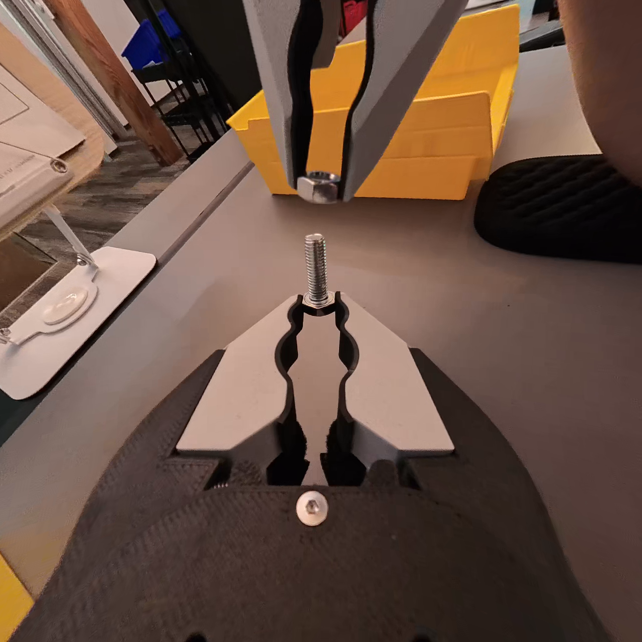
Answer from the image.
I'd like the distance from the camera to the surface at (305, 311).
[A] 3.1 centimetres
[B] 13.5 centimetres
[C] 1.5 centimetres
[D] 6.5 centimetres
B
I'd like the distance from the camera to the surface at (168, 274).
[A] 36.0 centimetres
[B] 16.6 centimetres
A
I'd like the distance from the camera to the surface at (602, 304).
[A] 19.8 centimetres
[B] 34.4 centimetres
A
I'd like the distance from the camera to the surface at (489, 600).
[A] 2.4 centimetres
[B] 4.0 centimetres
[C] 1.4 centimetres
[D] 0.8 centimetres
B
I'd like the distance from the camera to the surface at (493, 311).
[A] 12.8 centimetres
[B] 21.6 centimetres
B
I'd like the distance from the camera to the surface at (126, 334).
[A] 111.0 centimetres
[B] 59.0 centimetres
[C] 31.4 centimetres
C
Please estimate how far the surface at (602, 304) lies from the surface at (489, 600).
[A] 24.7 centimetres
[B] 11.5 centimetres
A
